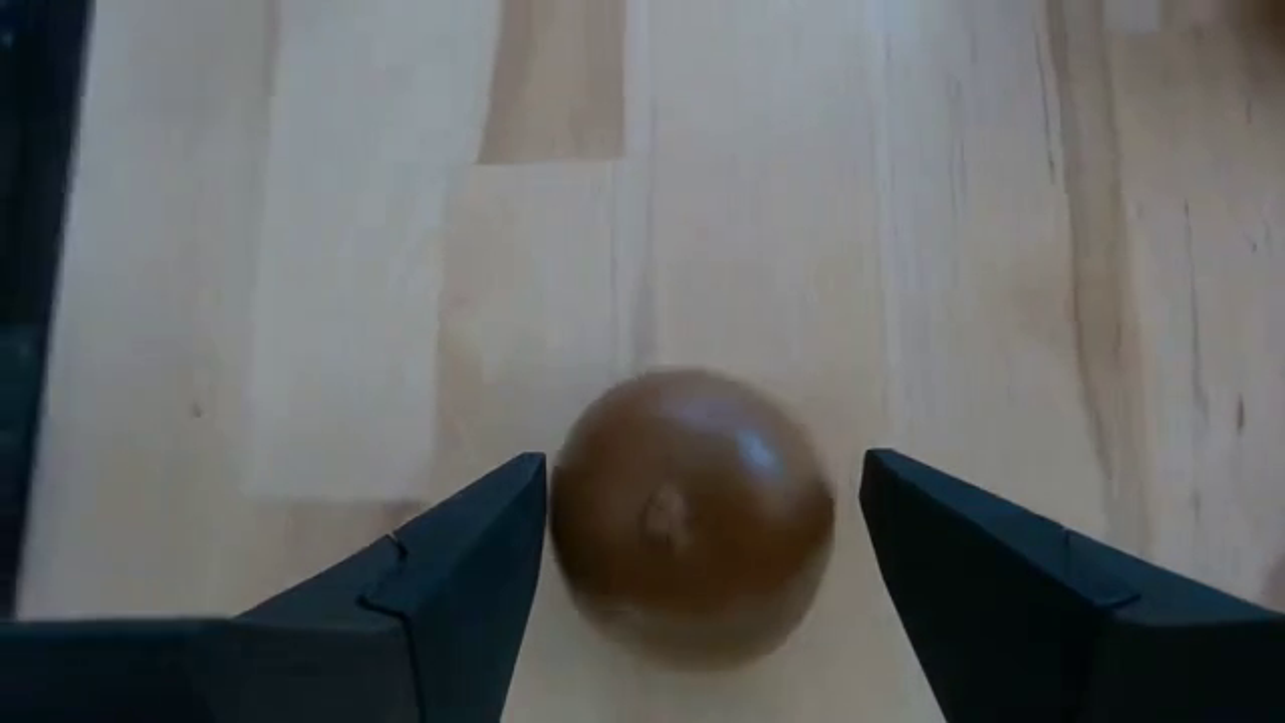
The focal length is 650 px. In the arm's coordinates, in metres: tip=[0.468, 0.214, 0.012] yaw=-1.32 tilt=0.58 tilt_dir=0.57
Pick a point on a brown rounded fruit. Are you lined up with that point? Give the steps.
Brown rounded fruit: pixel (693, 511)
Going straight down, the gripper lands at: (717, 470)
Gap right in the image ≈ -0.001 m
Gap up in the image ≈ -0.006 m
Image right, in the arm's axes = (cos(yaw), sin(yaw)) = (cos(-1.32), sin(-1.32)) = (0.248, -0.969)
Image up, in the arm's axes = (-sin(yaw), cos(yaw)) = (0.969, 0.248)
Move = gap right * image right + gap up * image up = -0.001 * (0.248, -0.969) + (-0.006) * (0.969, 0.248) = (-0.006, -0.001) m
Goal = tip + move = (0.468, 0.214) + (-0.006, -0.001) = (0.462, 0.213) m
Length of the move = sqrt((-0.006)^2 + (-0.001)^2) = 0.006 m
Lined up (within 0.02 m)? 0.006 < 0.02, so yes
